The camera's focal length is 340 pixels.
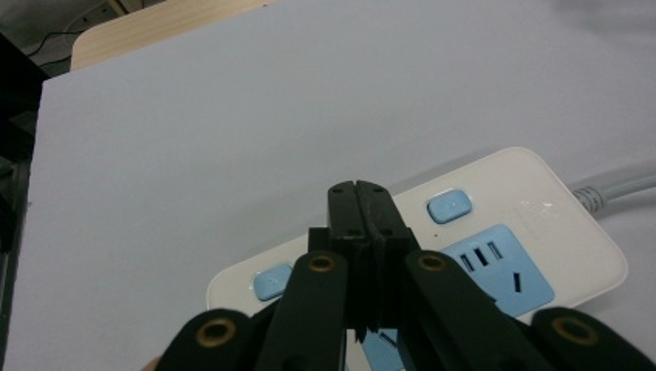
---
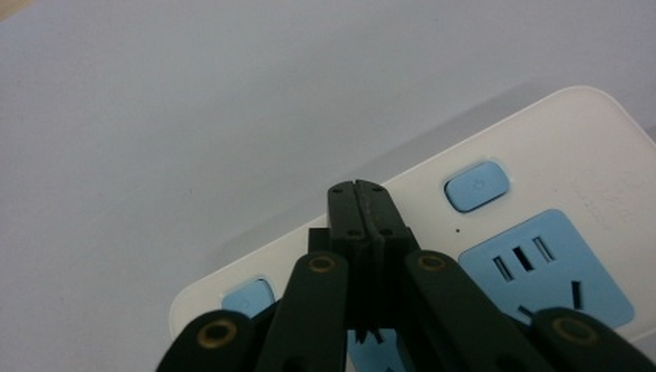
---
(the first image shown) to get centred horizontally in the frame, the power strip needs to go left.
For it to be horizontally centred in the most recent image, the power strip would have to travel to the left.
